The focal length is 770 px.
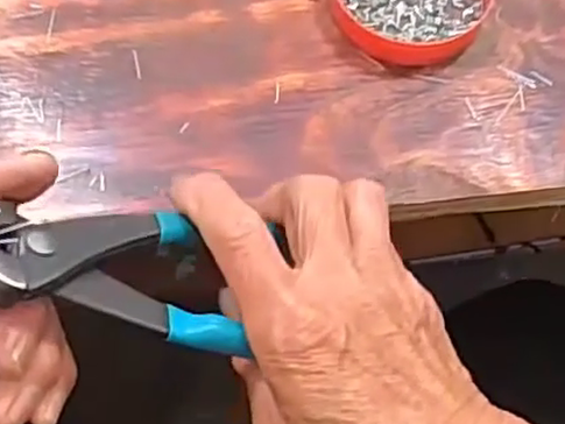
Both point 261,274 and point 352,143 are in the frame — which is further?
point 352,143

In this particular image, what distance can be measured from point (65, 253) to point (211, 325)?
53 mm

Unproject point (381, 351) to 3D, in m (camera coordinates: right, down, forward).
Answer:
(0.032, 0.046, 0.249)

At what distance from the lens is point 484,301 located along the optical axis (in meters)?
0.58

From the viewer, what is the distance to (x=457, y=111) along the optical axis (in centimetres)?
37.0

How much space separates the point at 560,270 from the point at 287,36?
91.7cm

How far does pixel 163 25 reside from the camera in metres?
0.39

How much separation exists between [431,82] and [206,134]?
11.1 centimetres

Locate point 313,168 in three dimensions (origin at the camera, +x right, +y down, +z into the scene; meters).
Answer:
(0.015, -0.020, 0.357)

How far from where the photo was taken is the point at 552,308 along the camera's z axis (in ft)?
1.88

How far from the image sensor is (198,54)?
38.5 cm

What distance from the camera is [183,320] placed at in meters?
0.26

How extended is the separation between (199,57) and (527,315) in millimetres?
334

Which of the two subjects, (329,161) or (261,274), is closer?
(261,274)

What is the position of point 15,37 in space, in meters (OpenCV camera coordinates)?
(-0.130, -0.084, 0.383)

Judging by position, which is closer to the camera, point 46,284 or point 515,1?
point 46,284

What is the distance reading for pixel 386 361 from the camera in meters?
0.25

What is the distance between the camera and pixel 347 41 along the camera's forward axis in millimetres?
390

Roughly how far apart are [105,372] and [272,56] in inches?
11.56

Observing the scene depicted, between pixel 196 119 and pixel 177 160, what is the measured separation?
0.077 ft

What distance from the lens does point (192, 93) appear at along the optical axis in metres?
0.38

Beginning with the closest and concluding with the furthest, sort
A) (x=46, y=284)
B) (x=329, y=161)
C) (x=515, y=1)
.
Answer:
(x=46, y=284) → (x=329, y=161) → (x=515, y=1)

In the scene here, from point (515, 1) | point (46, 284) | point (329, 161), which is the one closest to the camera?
point (46, 284)
